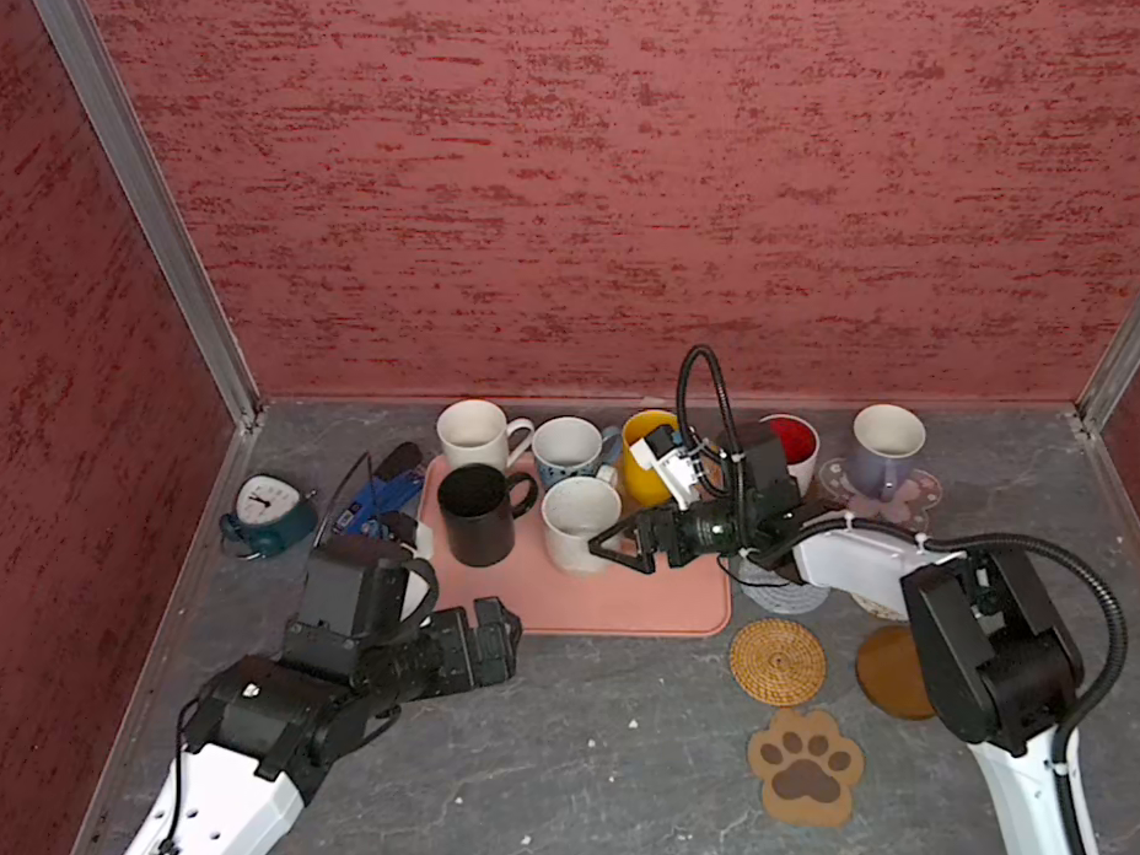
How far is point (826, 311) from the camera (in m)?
1.138
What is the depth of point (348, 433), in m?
1.218
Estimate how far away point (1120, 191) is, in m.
1.018
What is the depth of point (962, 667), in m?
0.606
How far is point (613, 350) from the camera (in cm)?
120.2
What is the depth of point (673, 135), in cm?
95.5
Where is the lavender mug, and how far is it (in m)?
(886, 442), 1.133 m
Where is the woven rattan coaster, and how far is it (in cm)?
(776, 662), 98.4 cm
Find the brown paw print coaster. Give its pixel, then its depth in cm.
(807, 770), 91.2 cm
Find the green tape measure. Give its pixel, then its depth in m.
(270, 515), 1.063 m
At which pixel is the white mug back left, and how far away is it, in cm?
(472, 430), 111.4 cm
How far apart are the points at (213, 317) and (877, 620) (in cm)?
91.2
